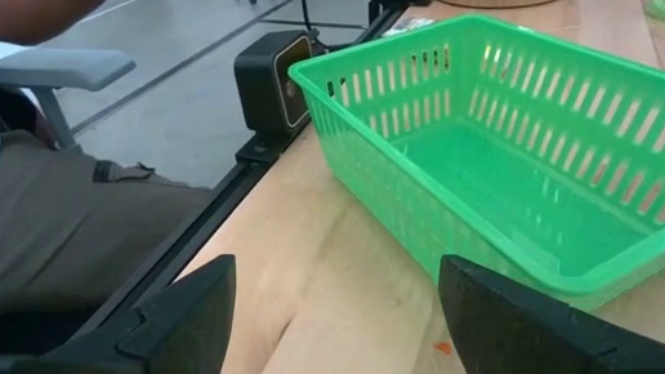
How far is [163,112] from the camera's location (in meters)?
1.909

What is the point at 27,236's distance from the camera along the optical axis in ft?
1.163

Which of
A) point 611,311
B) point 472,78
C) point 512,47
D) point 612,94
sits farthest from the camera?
point 472,78

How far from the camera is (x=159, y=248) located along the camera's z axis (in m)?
0.191

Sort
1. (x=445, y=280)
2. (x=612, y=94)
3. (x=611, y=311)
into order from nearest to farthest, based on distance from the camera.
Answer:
(x=445, y=280) < (x=611, y=311) < (x=612, y=94)

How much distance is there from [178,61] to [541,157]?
2.481 meters

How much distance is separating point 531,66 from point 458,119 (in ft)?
0.168

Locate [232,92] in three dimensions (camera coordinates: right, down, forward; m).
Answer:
(-0.489, -0.460, 2.023)

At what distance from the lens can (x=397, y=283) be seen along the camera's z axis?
0.542 feet

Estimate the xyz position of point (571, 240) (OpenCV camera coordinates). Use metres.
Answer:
(0.097, 0.022, 0.176)

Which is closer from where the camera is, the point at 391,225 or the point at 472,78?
the point at 391,225

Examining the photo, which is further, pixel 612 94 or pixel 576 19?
pixel 576 19

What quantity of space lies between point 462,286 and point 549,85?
146 millimetres

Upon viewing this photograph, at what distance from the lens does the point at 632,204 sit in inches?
7.19

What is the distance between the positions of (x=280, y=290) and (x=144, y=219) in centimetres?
28.0

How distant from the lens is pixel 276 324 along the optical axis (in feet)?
0.506

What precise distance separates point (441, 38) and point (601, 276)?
0.160 metres

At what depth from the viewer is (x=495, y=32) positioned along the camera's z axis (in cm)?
22.1

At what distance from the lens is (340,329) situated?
0.495ft

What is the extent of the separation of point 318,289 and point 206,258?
5.5cm

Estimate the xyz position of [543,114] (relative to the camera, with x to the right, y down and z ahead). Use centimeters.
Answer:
(10.2, -3.5, 21.0)

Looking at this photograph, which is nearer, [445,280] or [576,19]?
[445,280]

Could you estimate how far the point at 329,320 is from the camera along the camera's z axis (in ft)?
0.506
